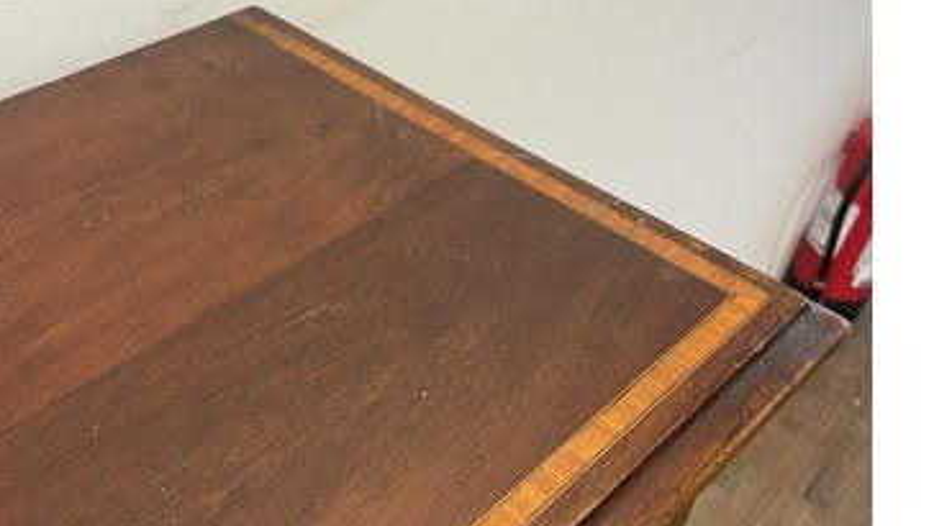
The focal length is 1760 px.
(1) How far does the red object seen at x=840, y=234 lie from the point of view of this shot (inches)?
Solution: Roughly 129.6 inches.
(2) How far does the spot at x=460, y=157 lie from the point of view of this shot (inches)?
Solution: Roughly 62.4 inches.
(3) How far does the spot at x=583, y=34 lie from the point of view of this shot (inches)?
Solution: Roughly 87.1 inches.
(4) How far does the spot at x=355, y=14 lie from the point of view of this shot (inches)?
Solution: Roughly 73.8 inches.
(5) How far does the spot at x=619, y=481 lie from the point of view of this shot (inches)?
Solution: Roughly 54.9 inches.
